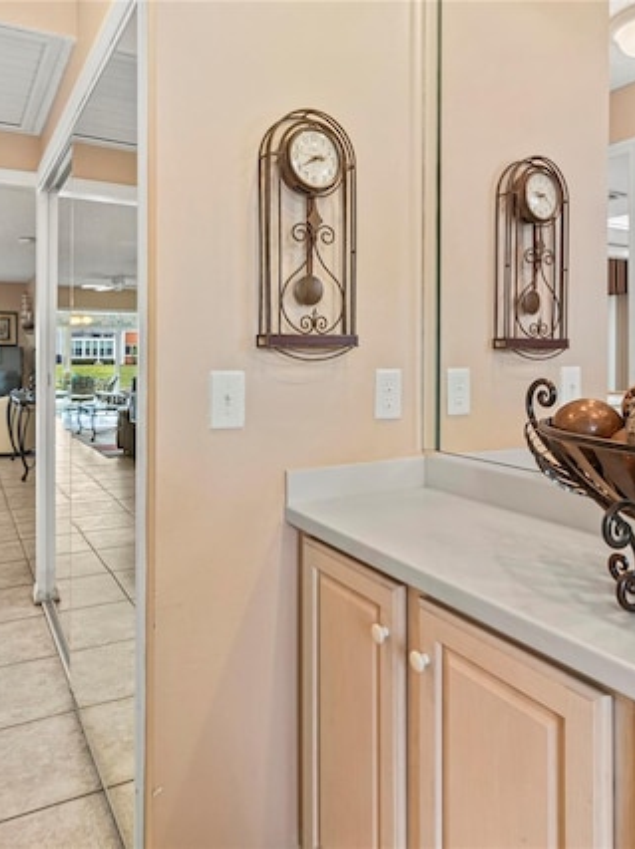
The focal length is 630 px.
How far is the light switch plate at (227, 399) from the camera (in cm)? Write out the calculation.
Edges: (227, 370), (227, 429)
Real size ≈ 12.9 cm
Size in pixels = 429 − 370 = 59 px
Distance = focal length × real size ÷ size in pixels = 630 × 12.9 ÷ 59 = 137.7 cm
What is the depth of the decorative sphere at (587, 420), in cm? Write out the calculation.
Edges: (553, 414), (624, 426)
Real size ≈ 10.4 cm
Size in pixels = √((624 − 553)² + (426 − 414)²) = 72 px
Distance = focal length × real size ÷ size in pixels = 630 × 10.4 ÷ 72 = 91.0 cm
